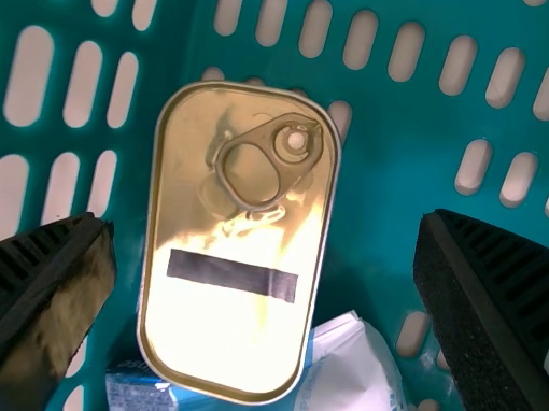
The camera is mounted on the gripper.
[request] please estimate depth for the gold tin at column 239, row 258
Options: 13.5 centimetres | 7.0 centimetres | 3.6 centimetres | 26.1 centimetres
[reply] 13.5 centimetres
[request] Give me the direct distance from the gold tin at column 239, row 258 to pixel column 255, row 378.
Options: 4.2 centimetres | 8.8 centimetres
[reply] 4.2 centimetres
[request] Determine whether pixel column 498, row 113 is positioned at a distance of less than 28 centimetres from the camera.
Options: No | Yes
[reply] Yes
